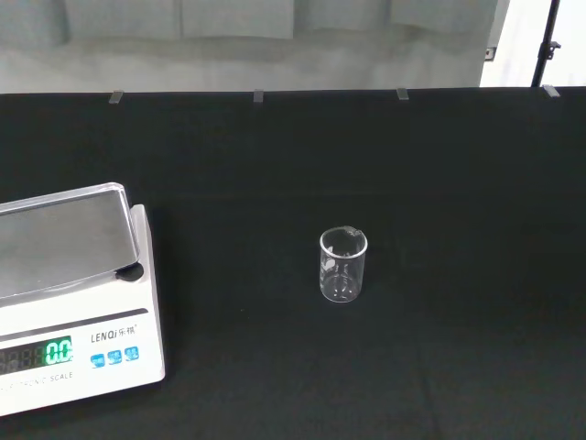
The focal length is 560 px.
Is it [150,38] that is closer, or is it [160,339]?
[160,339]

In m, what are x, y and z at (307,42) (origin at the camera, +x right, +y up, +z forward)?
(0.026, 0.395, 1.243)

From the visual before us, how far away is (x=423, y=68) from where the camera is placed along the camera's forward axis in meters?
1.27

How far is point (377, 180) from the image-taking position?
2.743ft

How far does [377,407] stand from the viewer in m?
0.55

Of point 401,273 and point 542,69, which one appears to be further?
point 542,69

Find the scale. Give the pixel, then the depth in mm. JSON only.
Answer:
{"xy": [68, 290], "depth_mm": 595}

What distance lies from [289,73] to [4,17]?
619mm

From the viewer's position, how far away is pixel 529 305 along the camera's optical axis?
0.65 m

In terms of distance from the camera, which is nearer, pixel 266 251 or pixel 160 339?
pixel 160 339

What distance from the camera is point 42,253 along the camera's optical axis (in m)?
0.61

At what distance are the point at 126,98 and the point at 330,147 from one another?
39.6 cm

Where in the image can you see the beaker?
(342,266)

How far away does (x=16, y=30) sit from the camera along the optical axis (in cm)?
121.5

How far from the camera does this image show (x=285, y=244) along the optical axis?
2.394 feet

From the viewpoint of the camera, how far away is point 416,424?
0.54m

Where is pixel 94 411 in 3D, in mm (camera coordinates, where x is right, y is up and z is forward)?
(-195, -185, 550)

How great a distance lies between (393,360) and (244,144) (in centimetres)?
45.7

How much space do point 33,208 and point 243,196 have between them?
0.28m
